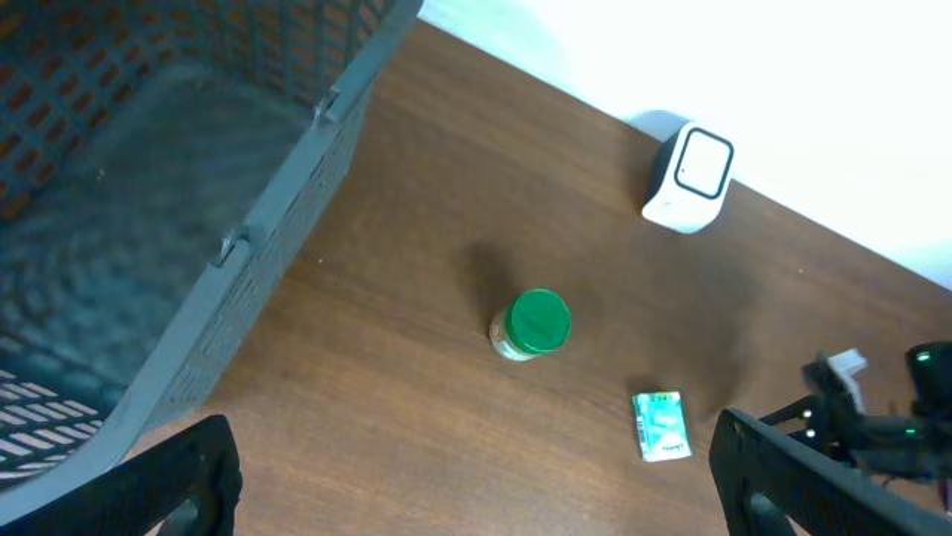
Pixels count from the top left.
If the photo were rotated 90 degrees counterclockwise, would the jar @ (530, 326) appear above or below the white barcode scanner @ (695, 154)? below
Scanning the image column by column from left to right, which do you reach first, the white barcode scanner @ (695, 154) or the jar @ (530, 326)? the jar
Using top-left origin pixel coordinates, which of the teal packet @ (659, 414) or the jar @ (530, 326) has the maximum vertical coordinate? the teal packet
